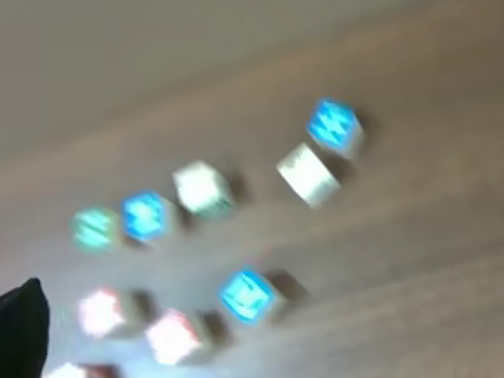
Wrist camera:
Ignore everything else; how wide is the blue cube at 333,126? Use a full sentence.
To fit around the blue cube at 333,126, the fingers should spread 1.8 in.

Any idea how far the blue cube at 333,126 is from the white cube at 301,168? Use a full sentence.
The blue cube at 333,126 and the white cube at 301,168 are 1.7 in apart.

